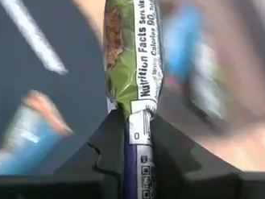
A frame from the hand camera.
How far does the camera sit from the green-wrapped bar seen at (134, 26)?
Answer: 9.7 centimetres
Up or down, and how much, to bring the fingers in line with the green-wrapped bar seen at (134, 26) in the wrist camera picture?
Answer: up by 3.9 centimetres
